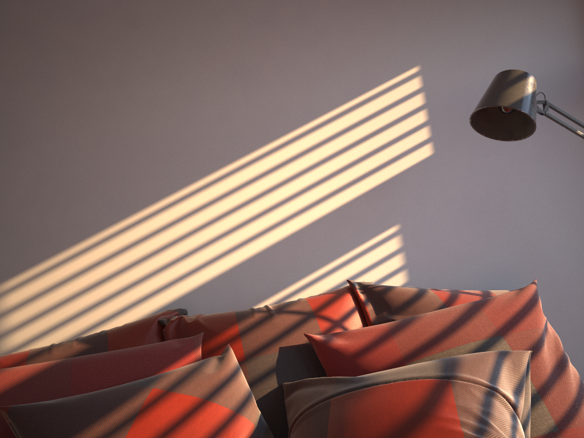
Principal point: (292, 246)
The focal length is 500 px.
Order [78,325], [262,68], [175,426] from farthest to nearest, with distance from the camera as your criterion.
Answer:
[262,68] > [78,325] > [175,426]

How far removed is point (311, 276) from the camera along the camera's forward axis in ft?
6.48

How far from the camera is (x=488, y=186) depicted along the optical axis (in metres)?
2.10

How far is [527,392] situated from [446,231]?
0.94m

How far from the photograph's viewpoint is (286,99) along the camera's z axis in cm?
202

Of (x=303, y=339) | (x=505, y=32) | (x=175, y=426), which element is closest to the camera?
(x=175, y=426)

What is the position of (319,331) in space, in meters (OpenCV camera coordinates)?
(0.09, 0.27, 1.61)

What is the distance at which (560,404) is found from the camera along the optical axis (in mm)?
1244

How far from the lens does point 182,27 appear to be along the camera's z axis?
6.51 feet

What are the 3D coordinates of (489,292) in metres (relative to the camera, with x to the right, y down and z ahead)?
(0.72, 0.17, 1.85)

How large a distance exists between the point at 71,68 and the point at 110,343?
41.9 inches

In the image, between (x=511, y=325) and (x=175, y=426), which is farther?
(x=511, y=325)

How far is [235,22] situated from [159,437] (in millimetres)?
1593

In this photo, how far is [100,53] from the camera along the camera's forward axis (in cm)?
194

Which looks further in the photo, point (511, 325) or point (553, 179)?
point (553, 179)

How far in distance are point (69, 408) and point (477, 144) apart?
5.85ft

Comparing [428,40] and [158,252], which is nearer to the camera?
[158,252]

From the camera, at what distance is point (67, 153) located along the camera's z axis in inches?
74.6

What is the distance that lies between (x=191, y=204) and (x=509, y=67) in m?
1.46

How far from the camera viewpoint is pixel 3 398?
1262mm

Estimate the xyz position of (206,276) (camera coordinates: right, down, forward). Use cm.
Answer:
(-33, 11, 193)

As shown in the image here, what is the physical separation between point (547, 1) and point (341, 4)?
92 cm

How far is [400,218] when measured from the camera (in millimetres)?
2041
